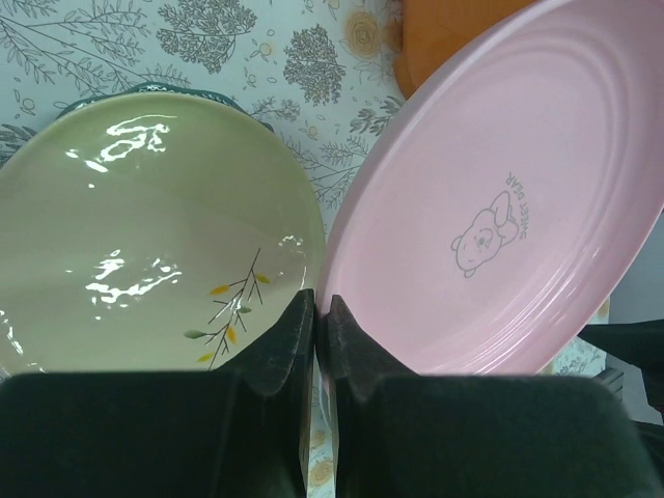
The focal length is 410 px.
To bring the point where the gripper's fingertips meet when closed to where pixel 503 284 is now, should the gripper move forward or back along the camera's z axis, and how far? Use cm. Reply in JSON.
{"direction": "forward", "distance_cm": 6.3}

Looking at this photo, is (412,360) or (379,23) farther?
(379,23)

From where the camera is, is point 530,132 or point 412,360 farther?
point 412,360

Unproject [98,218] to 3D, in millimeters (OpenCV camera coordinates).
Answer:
(-126, -19, 225)

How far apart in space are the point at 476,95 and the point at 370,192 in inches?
2.27

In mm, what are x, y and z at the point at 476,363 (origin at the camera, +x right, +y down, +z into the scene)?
(84, 61, 222)

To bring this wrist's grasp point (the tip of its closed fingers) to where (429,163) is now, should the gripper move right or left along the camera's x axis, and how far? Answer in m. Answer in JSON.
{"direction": "right", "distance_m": 0.039}

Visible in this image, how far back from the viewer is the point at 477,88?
0.137 metres

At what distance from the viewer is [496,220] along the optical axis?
0.599 ft

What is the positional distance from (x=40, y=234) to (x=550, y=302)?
0.280 m

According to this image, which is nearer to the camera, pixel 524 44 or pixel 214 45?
pixel 524 44

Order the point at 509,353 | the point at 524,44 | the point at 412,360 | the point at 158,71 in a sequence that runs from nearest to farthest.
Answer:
the point at 524,44, the point at 412,360, the point at 509,353, the point at 158,71

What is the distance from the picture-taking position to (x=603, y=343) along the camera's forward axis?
372mm

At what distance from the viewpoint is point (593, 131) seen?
18.2 cm

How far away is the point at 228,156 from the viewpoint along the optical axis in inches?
10.21

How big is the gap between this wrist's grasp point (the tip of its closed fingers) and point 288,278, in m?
0.157

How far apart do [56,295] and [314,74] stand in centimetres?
24.9

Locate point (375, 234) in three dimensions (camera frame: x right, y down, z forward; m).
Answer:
(0.018, -0.006, 0.146)

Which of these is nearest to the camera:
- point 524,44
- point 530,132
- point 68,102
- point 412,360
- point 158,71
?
point 524,44

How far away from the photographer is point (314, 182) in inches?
13.79

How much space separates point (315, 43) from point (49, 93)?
0.198m

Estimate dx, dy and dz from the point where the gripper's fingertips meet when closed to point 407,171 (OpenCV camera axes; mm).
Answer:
(30, -46, -9)

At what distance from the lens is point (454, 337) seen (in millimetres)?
211

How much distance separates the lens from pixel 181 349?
267 mm

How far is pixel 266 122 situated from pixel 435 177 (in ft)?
0.669

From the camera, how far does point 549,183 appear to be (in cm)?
18.7

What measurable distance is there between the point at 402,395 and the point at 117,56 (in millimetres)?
298
